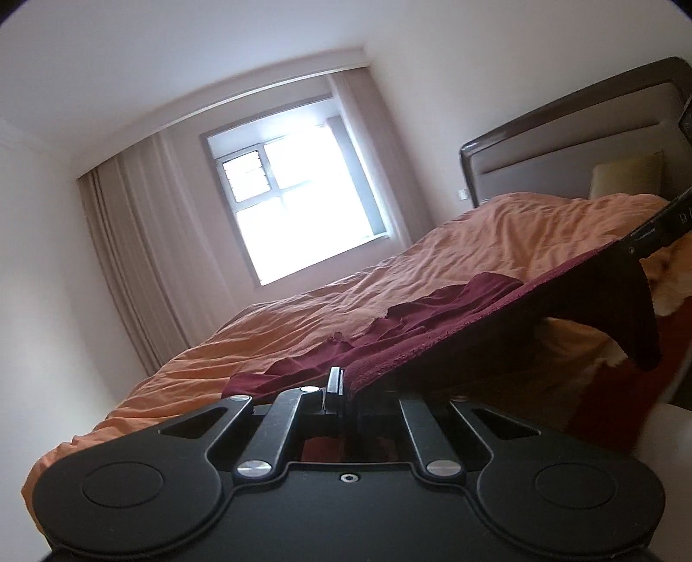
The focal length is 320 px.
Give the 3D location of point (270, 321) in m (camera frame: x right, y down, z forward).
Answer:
(-0.234, 0.065, 0.928)

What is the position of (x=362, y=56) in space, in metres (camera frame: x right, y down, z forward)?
(0.124, -2.552, 2.720)

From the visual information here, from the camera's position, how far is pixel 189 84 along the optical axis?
2.186 metres

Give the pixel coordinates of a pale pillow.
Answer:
[627, 177]

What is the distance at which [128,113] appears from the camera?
2.056 meters

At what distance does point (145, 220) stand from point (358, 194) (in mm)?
2336

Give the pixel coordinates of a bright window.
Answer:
(294, 199)

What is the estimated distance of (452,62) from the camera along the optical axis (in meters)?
1.784

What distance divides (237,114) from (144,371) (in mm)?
2684

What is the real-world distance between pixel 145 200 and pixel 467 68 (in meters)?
2.940

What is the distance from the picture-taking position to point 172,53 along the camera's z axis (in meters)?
1.677

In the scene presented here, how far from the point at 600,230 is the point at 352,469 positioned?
0.790 metres

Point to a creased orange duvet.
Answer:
[325,311]

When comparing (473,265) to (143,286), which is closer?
(473,265)

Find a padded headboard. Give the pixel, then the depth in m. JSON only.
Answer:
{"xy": [562, 143], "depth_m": 1.251}

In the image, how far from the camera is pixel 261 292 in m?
3.024

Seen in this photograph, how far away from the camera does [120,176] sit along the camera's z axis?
2.421m

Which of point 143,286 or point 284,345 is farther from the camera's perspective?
point 143,286

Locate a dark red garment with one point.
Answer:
(476,320)

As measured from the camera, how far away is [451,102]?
2.052m

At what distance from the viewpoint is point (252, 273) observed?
298.9 centimetres

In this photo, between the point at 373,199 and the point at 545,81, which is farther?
the point at 373,199
